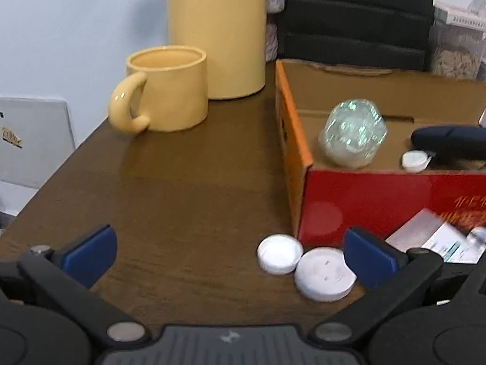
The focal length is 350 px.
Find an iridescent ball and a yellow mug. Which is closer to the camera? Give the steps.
Iridescent ball: at (353, 135), depth ≈ 30.3 cm
Yellow mug: at (163, 90), depth ≈ 37.0 cm
Comparison: 30.3 < 37.0
Answer: iridescent ball
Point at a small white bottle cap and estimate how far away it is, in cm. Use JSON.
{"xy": [324, 276], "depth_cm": 21.2}
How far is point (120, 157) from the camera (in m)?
0.35
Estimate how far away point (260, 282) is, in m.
0.22
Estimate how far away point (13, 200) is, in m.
1.12
